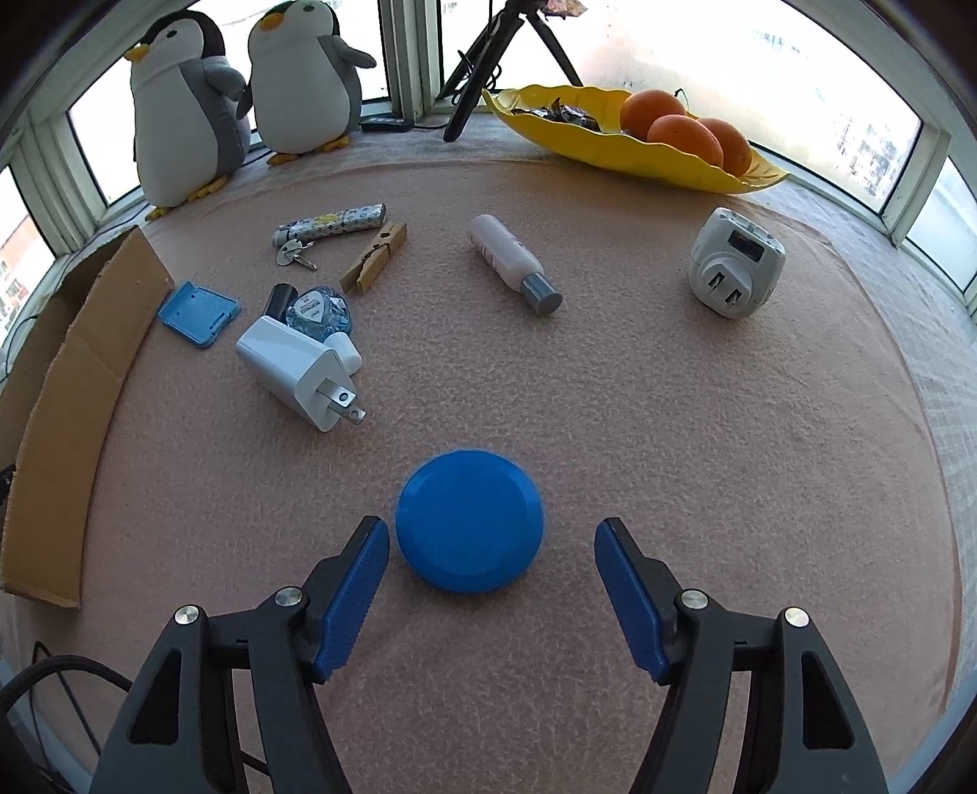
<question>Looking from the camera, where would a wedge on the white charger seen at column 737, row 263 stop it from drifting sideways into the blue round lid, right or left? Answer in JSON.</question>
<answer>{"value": "left"}</answer>
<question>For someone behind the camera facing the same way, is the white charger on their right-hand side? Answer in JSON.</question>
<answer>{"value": "yes"}</answer>
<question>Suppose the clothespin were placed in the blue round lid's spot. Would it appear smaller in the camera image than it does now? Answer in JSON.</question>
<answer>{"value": "no"}</answer>
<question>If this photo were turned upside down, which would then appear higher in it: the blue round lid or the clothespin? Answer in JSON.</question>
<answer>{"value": "the blue round lid"}</answer>
